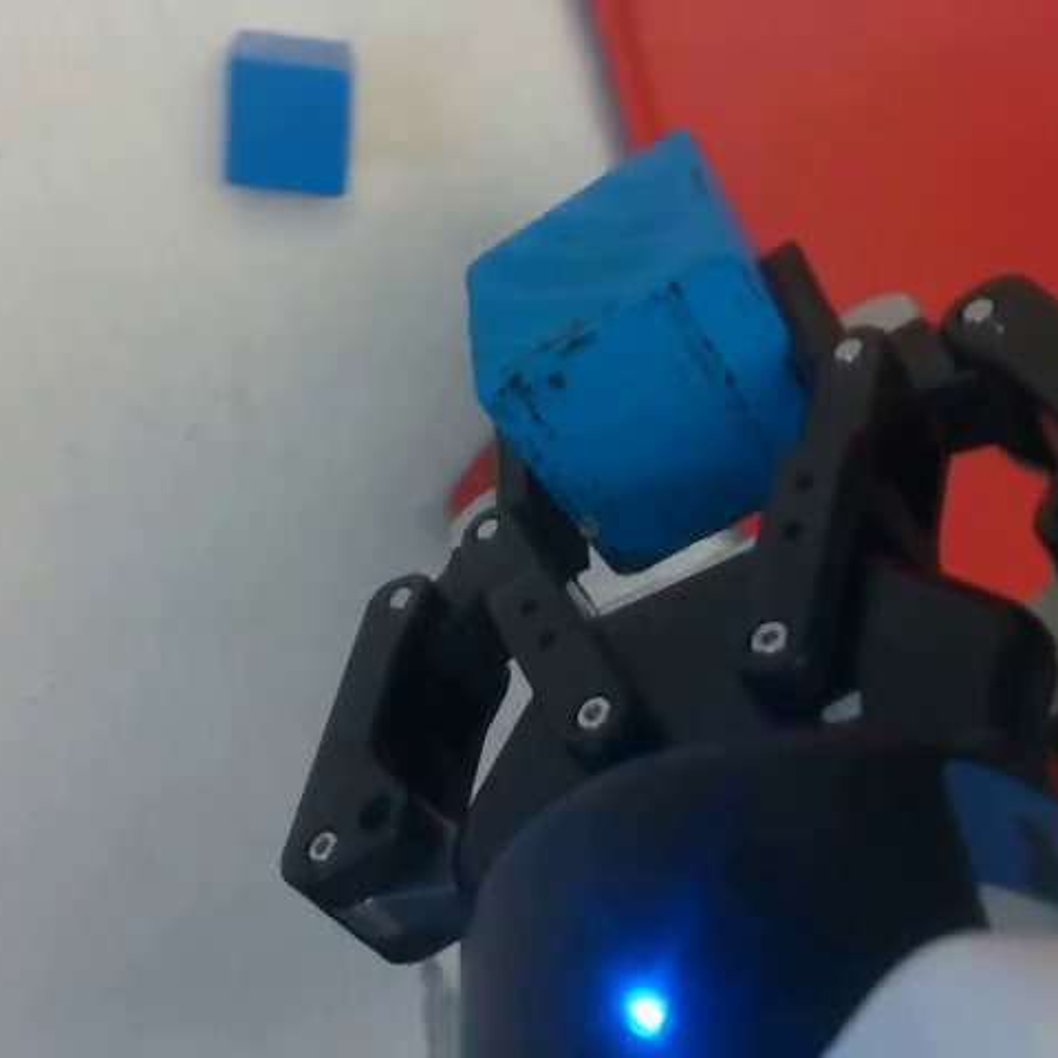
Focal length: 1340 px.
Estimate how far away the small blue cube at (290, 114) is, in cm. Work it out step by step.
Real span ~ 2.8 cm
Edge pixels: (226, 112), (352, 116)
Span in the image = sqrt((352 - 226)**2 + (116 - 112)**2) = 126 px
Depth = focal length * real span / span in the image = 1340 * 2.8 / 126 = 29.8 cm
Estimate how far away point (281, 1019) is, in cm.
49.5
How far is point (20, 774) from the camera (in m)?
0.428
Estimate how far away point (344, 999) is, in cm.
49.2
